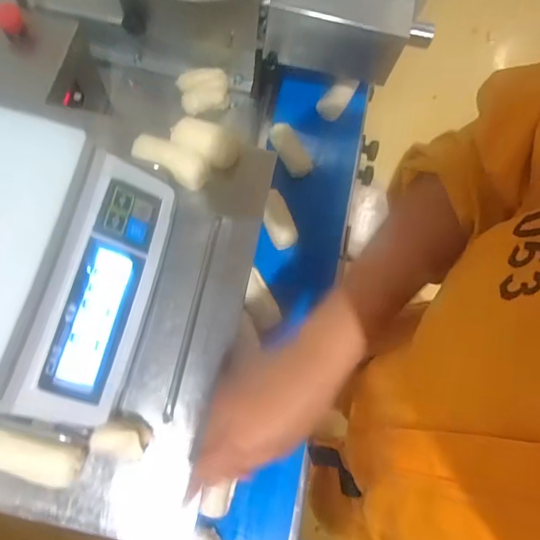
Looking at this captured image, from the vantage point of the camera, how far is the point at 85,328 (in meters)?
0.412

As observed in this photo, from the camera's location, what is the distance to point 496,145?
0.337 meters

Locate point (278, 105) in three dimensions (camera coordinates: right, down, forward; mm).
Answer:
(16, -311, 836)

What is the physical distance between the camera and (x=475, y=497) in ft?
0.694

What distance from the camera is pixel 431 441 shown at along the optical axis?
237 millimetres

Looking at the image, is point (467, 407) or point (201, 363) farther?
point (201, 363)

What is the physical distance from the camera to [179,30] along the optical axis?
28.39 inches

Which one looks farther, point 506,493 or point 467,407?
point 467,407

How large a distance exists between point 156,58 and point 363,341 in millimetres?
670

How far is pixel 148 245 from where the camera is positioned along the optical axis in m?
0.430

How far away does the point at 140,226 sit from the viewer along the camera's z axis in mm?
428

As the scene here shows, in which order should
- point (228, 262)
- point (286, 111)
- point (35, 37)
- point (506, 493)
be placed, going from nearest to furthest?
point (506, 493) < point (228, 262) < point (35, 37) < point (286, 111)

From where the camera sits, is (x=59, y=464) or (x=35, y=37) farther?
(x=35, y=37)

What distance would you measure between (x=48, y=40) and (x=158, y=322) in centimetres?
47.3

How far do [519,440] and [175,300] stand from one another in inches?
13.03

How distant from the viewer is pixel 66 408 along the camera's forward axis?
0.394 m

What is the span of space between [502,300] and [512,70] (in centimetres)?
21.3

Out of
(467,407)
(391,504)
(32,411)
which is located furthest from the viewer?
(32,411)

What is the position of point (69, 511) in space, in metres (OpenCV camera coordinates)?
(-0.183, 0.220, 0.412)

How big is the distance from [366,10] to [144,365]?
0.551 m

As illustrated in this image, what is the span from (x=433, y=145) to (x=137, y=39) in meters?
0.601

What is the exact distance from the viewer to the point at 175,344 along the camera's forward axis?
0.454 metres

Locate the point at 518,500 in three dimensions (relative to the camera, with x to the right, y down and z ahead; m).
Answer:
(0.103, 0.096, 0.197)
